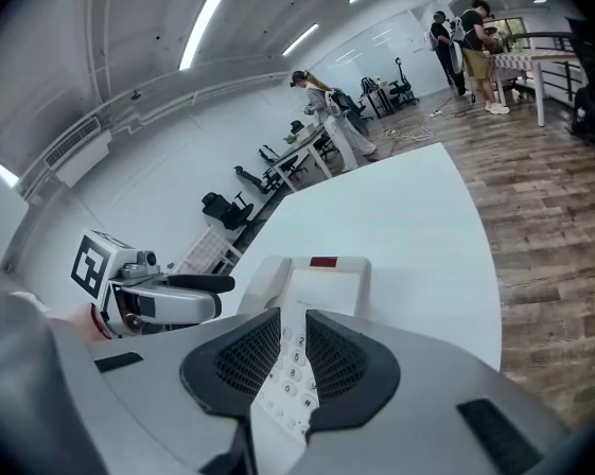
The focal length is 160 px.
<question>distance camera the spot at pixel (175, 225)
[A] 14.1 feet [B] 7.3 feet</question>
<answer>B</answer>
<question>Estimate the distance from the camera to the spot at pixel (161, 186).
[A] 45.0 feet [B] 24.0 feet [C] 6.8 feet [D] 12.8 feet</question>
<answer>C</answer>
<question>Which of the two, the spot at pixel (177, 120) or the spot at pixel (419, 292), is further from the camera?
[A] the spot at pixel (419, 292) [B] the spot at pixel (177, 120)</question>
<answer>B</answer>
<question>Please report the distance between the lens and the spot at pixel (200, 183).
[A] 8.2 feet [B] 4.5 feet</question>
<answer>A</answer>
<question>How far into the scene is the spot at pixel (399, 118), counting from the camera?
[A] 8.5 feet [B] 2.0 feet [C] 4.1 feet [D] 1.0 feet</question>
<answer>A</answer>
<question>Distance of the spot at pixel (208, 215) from the lens?
[A] 8.5 feet [B] 18.1 feet</question>
<answer>A</answer>
